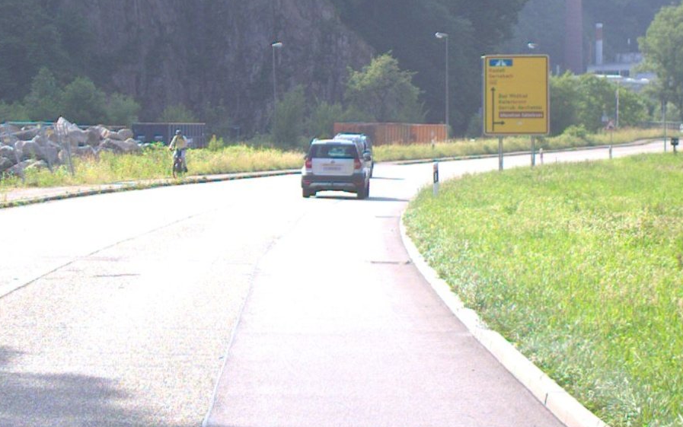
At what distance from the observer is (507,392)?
16062 millimetres

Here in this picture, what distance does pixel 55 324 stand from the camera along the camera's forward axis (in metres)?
21.1

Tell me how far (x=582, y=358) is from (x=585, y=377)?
4.57 feet

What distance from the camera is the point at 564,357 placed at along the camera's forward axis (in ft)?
56.5

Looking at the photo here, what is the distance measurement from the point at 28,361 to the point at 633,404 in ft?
16.4

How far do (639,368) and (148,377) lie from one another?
10.5ft

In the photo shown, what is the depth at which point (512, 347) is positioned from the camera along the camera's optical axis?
18970 millimetres

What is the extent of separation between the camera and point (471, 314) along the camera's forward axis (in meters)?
23.3

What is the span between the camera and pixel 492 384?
54.3 feet

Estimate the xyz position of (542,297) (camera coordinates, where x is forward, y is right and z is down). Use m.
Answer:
(22.49, 1.72, 0.71)

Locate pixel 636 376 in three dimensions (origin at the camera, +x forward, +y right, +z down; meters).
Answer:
(15.22, 1.70, 0.94)

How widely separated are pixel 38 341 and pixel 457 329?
12.0ft

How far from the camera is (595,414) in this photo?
14.2 m

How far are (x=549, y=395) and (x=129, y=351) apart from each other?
3.95 metres

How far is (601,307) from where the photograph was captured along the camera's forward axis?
2043 centimetres

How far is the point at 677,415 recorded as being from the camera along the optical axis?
13.2 m

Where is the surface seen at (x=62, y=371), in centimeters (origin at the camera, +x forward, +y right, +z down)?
(1710, -183, 103)
